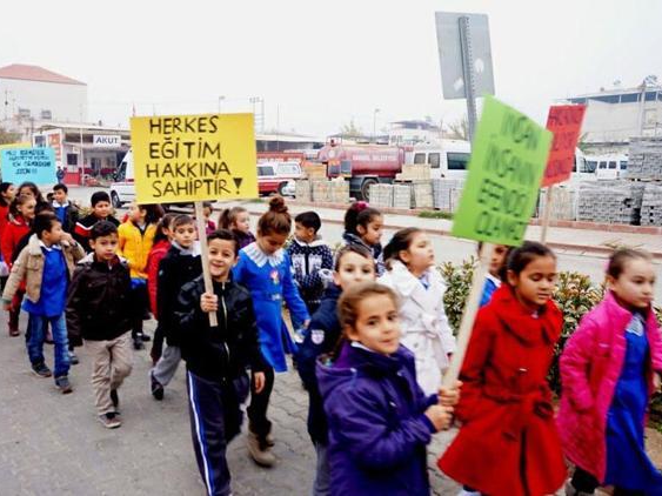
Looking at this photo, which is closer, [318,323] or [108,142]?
[318,323]

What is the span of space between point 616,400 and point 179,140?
282cm

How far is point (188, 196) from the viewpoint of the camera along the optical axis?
3526 mm

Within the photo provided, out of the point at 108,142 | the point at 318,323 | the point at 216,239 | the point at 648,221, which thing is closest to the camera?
the point at 318,323

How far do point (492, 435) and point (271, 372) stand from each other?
156cm

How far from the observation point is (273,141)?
222 ft

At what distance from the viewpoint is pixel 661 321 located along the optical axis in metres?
4.59

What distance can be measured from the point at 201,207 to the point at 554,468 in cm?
232

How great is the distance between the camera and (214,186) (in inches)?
141

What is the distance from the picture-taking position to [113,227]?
453cm

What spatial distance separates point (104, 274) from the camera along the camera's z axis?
14.9 feet

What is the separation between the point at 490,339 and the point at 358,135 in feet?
258

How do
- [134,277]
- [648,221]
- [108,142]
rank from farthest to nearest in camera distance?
[108,142] → [648,221] → [134,277]

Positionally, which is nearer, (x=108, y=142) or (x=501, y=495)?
(x=501, y=495)

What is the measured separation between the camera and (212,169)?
360 cm

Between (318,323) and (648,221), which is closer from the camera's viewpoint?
(318,323)

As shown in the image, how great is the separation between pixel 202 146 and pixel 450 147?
2500 cm

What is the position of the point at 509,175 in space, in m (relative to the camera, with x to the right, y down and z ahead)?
(0.75, -0.31, 2.53)

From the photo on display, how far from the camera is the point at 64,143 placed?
54571 millimetres

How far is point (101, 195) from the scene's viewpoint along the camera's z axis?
24.1 feet

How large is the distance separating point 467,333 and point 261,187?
1140 inches

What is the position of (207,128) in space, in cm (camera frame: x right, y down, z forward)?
(-76, -74, 360)

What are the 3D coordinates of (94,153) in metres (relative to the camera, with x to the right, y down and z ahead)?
(-23.99, -9.61, 58.70)
